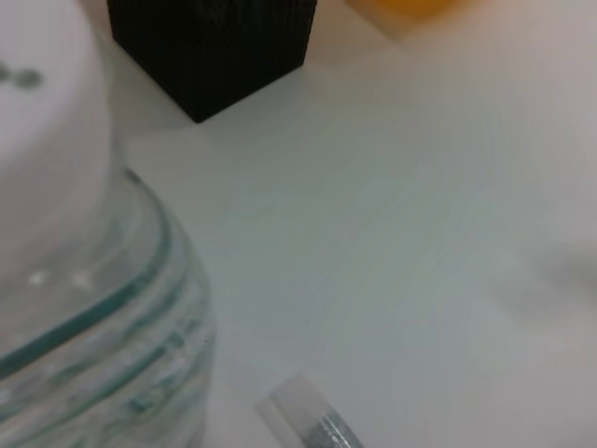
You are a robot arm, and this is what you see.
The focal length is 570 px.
The distance from the camera to the pen holder at (214, 47) is 24.0 cm.
The z-distance from the camera to point (483, 74) is 31.9 cm.
The range from the camera to point (570, 258) is 26.6 cm.
The camera is separated from point (332, 221) by 25.7 cm.
Judging by eye, point (440, 360) is 23.2 cm from the camera.
